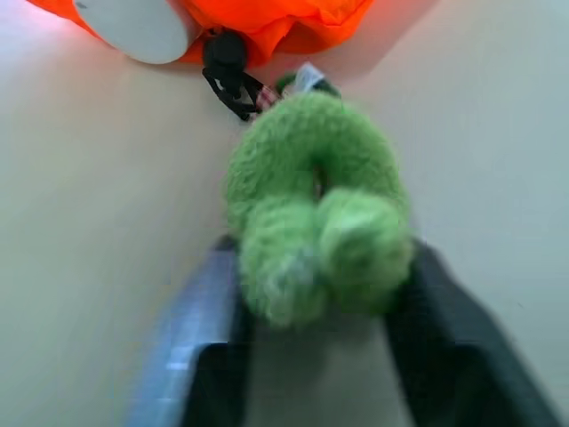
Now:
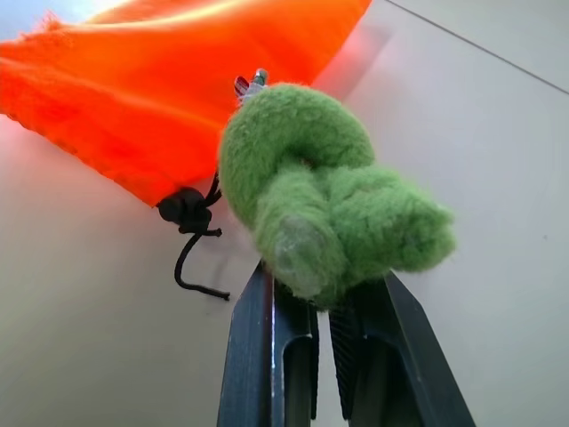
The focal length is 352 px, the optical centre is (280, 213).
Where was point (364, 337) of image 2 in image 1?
on the gripper
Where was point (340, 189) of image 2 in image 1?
moved
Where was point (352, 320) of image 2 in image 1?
on the gripper
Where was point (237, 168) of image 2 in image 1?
moved
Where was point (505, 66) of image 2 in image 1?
out of view
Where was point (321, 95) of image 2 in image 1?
moved
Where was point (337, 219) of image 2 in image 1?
moved
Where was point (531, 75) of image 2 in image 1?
out of view
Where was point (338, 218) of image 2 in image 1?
moved
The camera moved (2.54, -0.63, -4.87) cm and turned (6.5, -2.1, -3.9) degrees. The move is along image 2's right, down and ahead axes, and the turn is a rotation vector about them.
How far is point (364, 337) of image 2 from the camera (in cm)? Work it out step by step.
In image 1: it moves with the camera, so can't triangulate
Depth by eye ~ 6.1 cm
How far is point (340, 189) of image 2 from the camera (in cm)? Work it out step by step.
In image 1: it moved, so can't triangulate
Depth by eye ~ 6.7 cm
